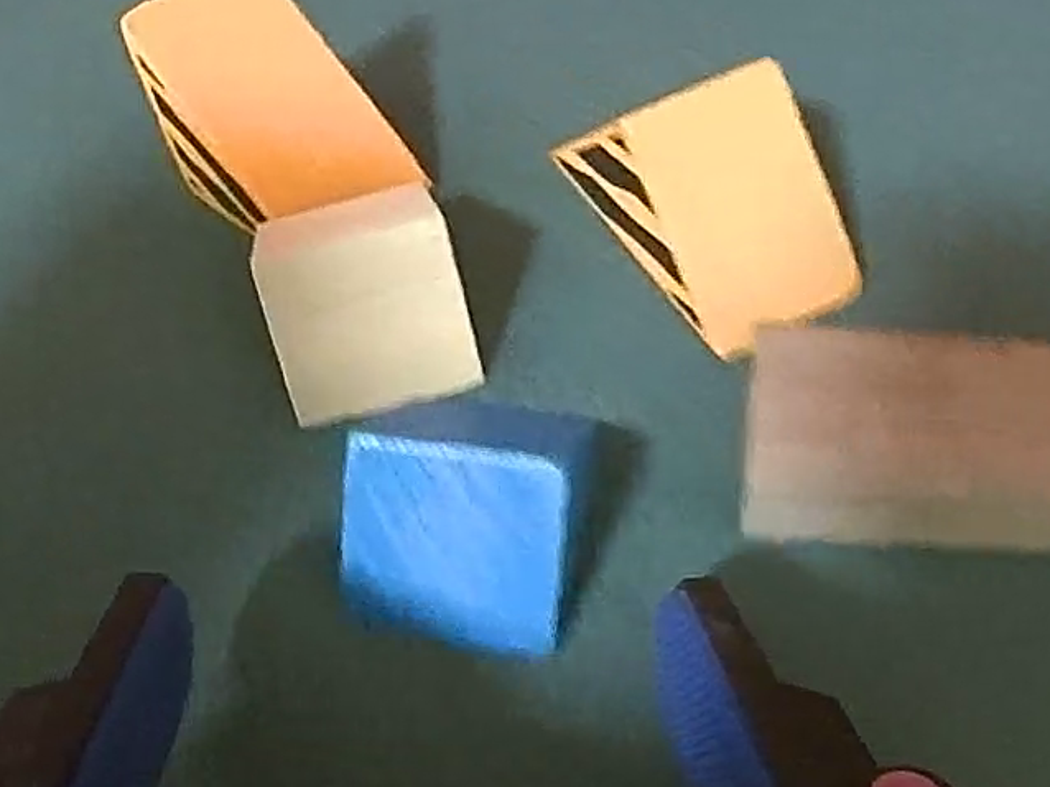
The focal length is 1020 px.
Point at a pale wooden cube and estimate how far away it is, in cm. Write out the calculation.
Pixel: (367, 318)
Endpoints: (268, 333), (459, 276)
Size in pixels = √((459 − 268)² + (333 − 276)²) = 199 px
Real size ≈ 3.0 cm
Depth = focal length × real size ÷ size in pixels = 1020 × 3.0 ÷ 199 = 15.4 cm
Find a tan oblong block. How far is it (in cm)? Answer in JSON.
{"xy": [943, 458], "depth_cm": 12.1}
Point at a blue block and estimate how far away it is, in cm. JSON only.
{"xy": [466, 532], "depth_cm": 12.7}
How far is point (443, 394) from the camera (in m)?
0.16
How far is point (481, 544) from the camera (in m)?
0.13
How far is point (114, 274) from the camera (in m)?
0.19
